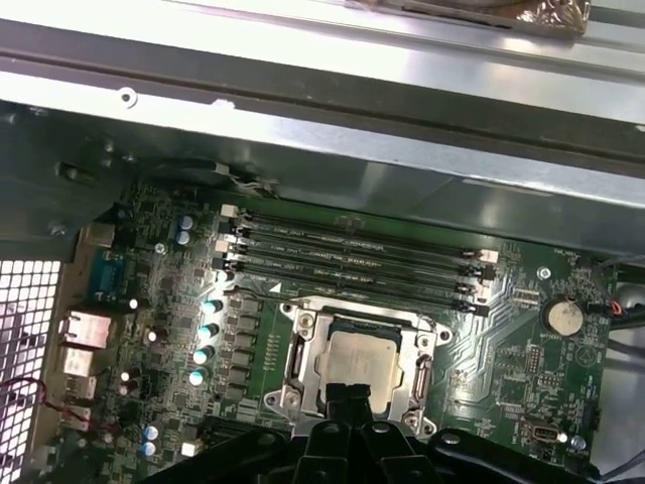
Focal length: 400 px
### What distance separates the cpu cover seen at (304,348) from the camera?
23.0 centimetres.

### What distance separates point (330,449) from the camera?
10.1 centimetres.

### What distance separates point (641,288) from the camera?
24.9 centimetres.

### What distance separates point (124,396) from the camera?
23.5 centimetres.

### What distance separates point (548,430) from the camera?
22.2 centimetres.

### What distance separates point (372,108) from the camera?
9.0 centimetres.

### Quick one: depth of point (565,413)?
23.2 centimetres.

